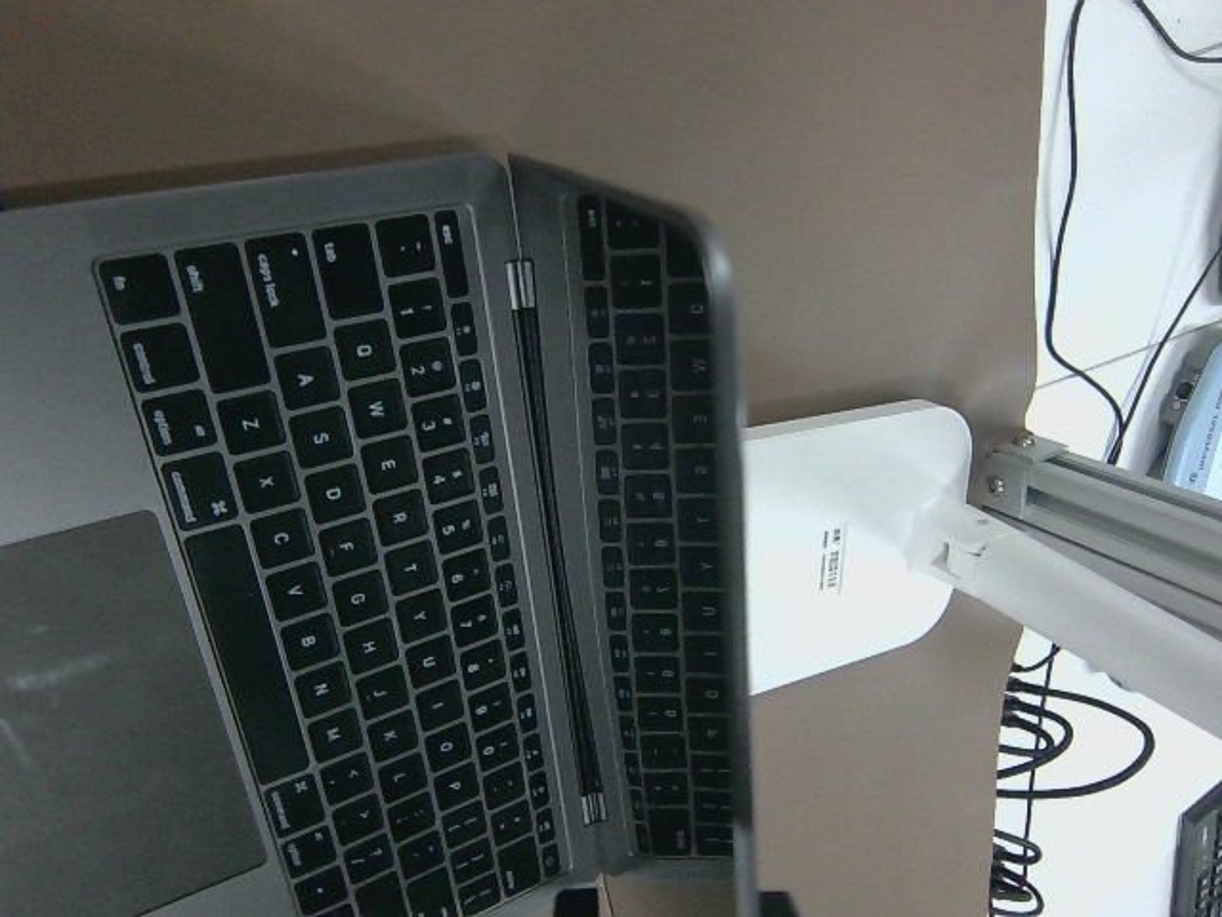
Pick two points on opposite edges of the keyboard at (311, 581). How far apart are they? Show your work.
True size ≈ 10.4 cm
Opposite edges: (199, 599), (514, 551)
Size in the image = √((514 - 199)² + (599 - 551)²) = 319 px
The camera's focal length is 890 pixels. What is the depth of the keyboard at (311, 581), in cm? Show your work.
Distance from the camera = focal length × true size / size in the image = 890 × 10.4 / 319 = 29.0 cm
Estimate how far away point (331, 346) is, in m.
0.272
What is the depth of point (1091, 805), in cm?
81.7
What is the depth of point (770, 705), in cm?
41.9
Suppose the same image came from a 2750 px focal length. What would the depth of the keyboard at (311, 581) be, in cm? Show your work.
Distance from the camera = focal length × true size / size in the image = 2750 × 10.4 / 319 = 89.7 cm
